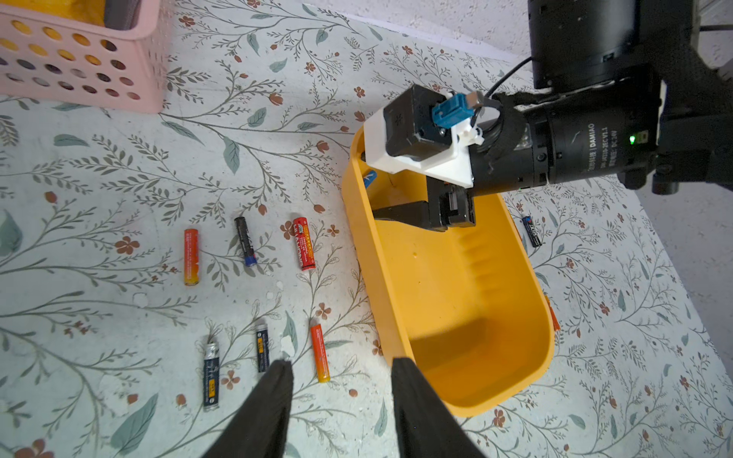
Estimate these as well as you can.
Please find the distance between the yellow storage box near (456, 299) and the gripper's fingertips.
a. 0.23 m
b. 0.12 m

a

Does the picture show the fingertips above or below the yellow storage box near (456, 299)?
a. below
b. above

a

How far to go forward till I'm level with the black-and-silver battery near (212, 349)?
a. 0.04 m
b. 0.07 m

b

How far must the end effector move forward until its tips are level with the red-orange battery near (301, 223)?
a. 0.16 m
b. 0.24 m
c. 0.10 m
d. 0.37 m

a

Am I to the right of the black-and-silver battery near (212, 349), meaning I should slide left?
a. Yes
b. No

a

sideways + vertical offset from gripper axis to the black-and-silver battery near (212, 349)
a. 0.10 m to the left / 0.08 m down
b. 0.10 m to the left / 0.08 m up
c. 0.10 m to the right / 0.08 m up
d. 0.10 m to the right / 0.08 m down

a

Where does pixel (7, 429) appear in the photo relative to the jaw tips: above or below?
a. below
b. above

a

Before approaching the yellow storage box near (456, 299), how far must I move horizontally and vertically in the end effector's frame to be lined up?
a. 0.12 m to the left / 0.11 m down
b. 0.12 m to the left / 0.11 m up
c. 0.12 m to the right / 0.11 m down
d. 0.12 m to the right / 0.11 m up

c

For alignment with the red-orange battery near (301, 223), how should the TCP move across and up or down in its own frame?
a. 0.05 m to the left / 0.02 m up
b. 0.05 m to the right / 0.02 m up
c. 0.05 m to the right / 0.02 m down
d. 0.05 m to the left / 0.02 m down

d

